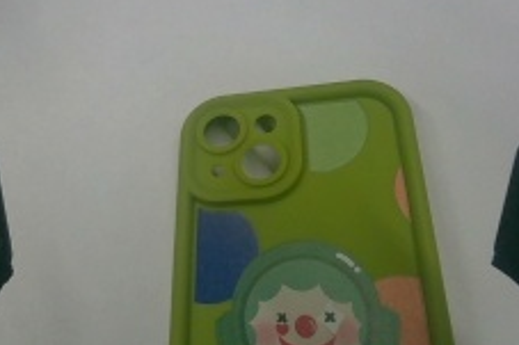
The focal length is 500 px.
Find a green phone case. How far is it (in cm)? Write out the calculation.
Position in the image: (316, 277)
Endpoints: (174, 263), (437, 263)
Span in pixels = 437 - 174 = 263 px
Real span ≈ 7.4 cm
Depth = focal length × real span / span in pixels = 500 × 7.4 / 263 = 14.1 cm
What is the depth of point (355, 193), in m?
0.149
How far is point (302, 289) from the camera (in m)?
0.140
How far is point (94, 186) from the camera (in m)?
0.183
